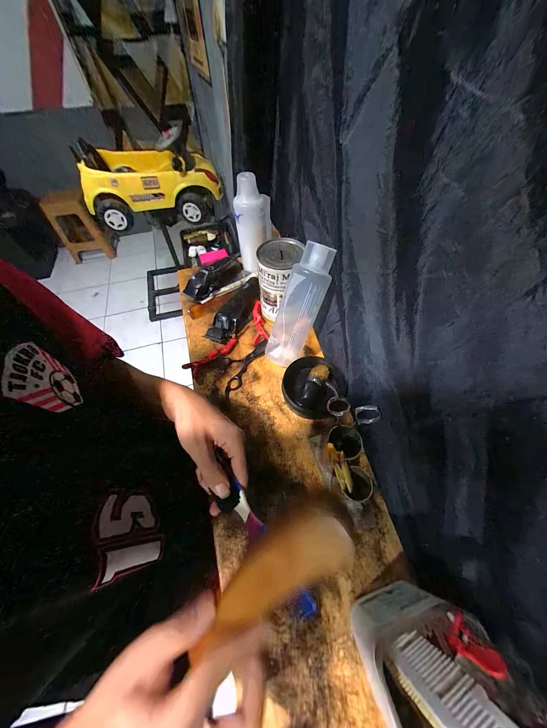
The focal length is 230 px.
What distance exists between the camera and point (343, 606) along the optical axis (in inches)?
10.16

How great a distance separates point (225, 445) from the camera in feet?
0.84

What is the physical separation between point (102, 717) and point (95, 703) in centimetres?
1.0

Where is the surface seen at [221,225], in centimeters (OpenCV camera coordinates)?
(-27.6, -74.3, 123.2)

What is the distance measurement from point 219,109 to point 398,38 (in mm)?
1518

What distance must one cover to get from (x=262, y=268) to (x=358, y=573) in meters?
0.44

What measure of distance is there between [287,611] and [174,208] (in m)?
1.70

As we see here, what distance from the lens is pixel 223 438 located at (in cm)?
25.6

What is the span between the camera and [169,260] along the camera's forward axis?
2.14 m

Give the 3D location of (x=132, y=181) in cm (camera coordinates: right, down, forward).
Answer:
(-70.6, -91.4, 115.0)

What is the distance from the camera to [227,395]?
1.325ft

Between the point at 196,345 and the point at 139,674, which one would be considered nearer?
the point at 139,674

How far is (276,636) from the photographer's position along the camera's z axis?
24.7 centimetres

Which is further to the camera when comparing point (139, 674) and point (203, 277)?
point (203, 277)

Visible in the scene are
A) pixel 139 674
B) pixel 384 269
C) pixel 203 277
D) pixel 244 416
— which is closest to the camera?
pixel 139 674

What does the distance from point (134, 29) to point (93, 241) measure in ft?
4.39

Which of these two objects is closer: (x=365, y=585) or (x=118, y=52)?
(x=365, y=585)

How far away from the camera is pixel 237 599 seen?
0.16 m

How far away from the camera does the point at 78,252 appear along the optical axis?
2.03 meters

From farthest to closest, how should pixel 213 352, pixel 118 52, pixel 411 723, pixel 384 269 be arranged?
pixel 118 52 → pixel 213 352 → pixel 384 269 → pixel 411 723

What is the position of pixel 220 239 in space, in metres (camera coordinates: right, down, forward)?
(-0.275, -0.646, 1.188)

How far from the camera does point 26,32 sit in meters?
1.36

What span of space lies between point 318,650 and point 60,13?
292.6 cm
